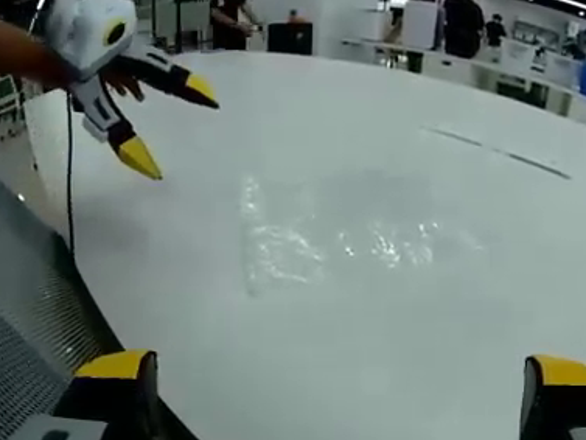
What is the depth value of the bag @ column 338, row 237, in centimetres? 30.1 centimetres.
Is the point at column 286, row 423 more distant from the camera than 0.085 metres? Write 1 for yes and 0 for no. 1
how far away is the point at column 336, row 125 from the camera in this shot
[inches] 22.1 inches.
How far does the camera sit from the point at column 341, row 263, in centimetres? 27.1 centimetres.
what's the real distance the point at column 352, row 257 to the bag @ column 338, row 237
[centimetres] 3.0 centimetres.
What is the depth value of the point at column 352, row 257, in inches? 10.9 inches.
